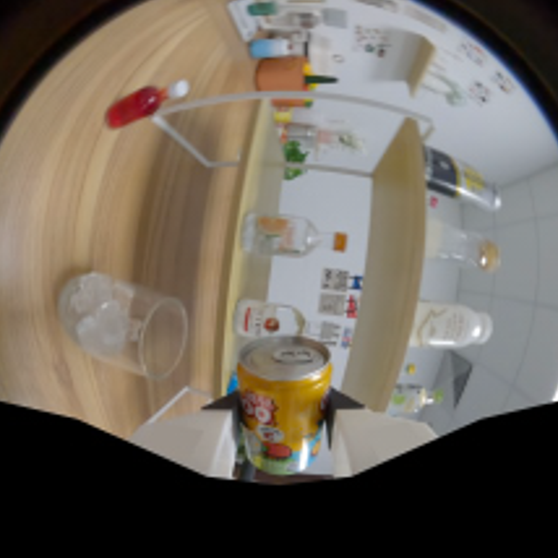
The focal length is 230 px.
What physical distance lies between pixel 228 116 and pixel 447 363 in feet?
8.517

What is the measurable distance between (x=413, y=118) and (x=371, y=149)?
5.122ft

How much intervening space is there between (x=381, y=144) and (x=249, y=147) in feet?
5.125

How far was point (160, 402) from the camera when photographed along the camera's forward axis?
1.084 ft

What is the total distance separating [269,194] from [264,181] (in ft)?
0.130

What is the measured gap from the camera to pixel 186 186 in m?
0.351

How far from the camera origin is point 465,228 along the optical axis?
1700 mm

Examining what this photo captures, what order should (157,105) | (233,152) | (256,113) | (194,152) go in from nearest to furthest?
(157,105) → (256,113) → (194,152) → (233,152)

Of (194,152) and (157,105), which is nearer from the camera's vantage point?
(157,105)

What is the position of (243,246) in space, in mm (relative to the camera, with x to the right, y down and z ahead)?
(-33, -30, 209)

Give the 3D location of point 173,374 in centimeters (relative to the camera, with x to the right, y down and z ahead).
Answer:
(-20.5, 18.4, 38.0)

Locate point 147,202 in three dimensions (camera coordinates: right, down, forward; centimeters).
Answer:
(-18.1, -10.6, 26.3)

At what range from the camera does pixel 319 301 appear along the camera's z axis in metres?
2.003

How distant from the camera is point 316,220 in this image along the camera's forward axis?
6.435 ft

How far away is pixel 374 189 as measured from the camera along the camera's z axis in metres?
0.334

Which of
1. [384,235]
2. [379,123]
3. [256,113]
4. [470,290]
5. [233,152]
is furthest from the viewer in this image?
[470,290]

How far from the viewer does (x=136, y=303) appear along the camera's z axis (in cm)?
12.8

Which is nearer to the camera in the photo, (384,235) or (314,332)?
(384,235)

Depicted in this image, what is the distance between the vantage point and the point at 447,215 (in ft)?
5.862

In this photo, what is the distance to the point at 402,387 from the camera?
21.2cm

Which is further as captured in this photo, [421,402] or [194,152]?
[194,152]

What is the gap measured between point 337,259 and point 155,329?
1904 mm

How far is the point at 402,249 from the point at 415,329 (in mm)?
82
